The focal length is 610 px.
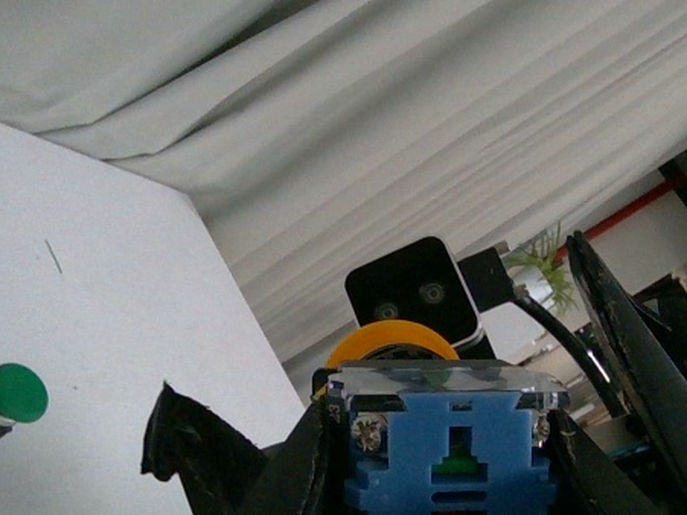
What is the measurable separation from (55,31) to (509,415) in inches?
22.63

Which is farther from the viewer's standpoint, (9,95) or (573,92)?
(573,92)

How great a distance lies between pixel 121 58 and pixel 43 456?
380 mm

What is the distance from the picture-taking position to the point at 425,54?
0.90 m

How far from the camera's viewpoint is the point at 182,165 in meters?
0.84

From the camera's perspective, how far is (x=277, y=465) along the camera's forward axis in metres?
0.08

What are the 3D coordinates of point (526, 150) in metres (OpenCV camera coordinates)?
(0.443, -0.260, 1.457)

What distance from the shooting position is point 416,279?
23.4 cm

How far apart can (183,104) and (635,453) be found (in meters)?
0.66

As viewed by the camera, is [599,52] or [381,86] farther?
[599,52]

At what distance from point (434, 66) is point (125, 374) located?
2.046 feet

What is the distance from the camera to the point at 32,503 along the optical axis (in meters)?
0.41

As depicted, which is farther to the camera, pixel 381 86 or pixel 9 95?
pixel 381 86

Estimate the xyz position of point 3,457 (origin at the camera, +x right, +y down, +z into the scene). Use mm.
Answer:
(-225, 133, 407)

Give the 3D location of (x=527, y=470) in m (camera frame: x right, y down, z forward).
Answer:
(0.026, 0.029, 0.082)

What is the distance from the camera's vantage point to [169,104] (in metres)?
0.70

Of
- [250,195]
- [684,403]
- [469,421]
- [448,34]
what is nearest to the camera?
[469,421]

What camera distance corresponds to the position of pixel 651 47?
1.27 meters

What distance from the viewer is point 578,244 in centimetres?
15.6

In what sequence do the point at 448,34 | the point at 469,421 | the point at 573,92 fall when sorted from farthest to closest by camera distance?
the point at 573,92
the point at 448,34
the point at 469,421

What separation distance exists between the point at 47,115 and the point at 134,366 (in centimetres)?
27.2

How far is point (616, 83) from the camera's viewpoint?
4.484ft

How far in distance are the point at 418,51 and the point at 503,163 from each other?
2.109ft
